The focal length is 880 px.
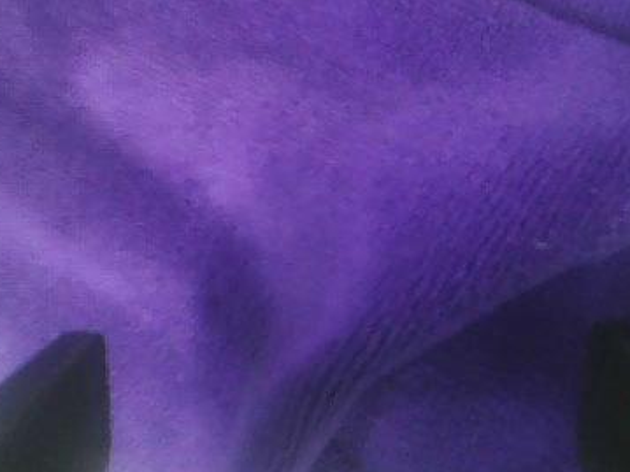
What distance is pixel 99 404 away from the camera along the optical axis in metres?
0.12

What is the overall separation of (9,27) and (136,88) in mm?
29

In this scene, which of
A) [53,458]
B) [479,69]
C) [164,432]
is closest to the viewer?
[53,458]

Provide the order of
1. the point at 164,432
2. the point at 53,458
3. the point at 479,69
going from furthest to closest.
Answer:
1. the point at 164,432
2. the point at 479,69
3. the point at 53,458

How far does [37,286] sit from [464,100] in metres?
0.09

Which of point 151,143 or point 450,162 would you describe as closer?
point 450,162

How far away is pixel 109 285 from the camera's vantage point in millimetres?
154

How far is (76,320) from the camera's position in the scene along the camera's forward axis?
0.16 m

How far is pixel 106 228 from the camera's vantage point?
0.15 metres

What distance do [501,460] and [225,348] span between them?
0.04 metres

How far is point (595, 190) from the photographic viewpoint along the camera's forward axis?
109 millimetres

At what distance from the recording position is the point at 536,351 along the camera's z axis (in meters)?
0.13

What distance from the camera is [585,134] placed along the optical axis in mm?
111

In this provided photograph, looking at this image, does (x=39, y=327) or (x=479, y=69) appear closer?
(x=479, y=69)

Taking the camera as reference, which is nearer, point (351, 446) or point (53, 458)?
point (53, 458)

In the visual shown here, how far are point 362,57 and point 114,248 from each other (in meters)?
0.05

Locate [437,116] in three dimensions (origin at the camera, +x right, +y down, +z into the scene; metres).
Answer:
(0.017, -0.017, 0.123)

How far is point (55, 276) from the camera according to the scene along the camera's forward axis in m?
0.16

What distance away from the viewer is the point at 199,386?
5.73 inches

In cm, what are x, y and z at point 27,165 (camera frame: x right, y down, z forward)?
(-5.0, -1.2, 15.5)

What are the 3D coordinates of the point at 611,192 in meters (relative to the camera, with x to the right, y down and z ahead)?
(0.037, -0.005, 0.109)

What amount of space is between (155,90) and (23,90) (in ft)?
0.09
